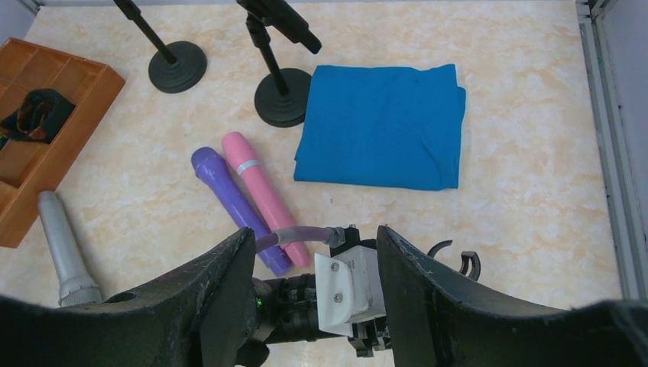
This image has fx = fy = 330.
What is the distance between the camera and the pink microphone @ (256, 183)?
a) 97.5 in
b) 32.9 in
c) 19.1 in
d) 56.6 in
c)
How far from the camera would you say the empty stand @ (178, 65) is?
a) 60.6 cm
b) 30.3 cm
a)
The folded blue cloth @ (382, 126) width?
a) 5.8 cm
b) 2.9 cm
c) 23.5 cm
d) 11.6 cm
c)
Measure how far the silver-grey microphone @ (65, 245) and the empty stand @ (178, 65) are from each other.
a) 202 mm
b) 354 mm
b)
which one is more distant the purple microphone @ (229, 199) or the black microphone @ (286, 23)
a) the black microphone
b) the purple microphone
b)
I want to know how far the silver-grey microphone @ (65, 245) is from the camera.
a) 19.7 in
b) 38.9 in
a)
